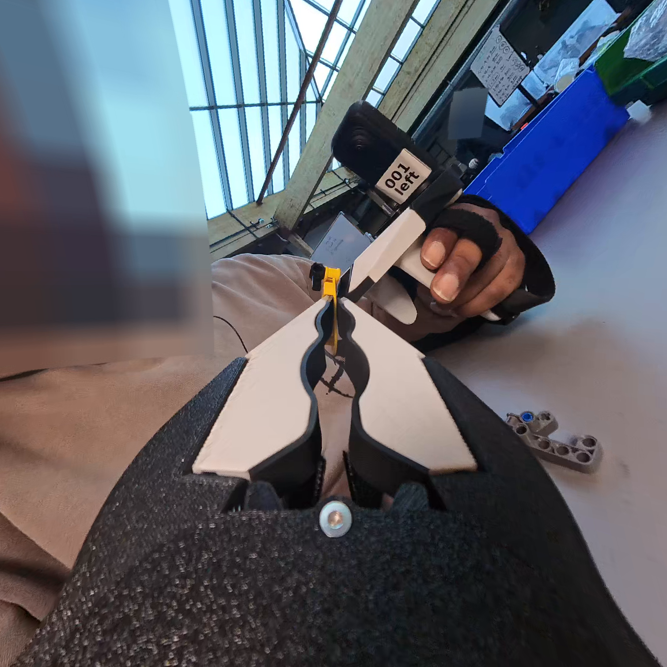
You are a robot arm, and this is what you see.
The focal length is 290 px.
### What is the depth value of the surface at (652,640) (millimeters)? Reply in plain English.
The surface at (652,640) has a depth from the camera of 87mm.

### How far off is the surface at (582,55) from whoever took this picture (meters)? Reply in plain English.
From the lens, the surface at (582,55) is about 1.787m away.

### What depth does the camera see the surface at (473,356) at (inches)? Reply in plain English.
The surface at (473,356) is at a depth of 11.8in.

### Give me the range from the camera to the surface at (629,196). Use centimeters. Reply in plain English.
From where the picture was taken, the surface at (629,196) is about 28.2cm away.

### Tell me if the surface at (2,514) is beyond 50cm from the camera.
no

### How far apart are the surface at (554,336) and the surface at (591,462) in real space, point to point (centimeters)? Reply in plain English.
The segment joining the surface at (554,336) and the surface at (591,462) has a length of 11.9cm.

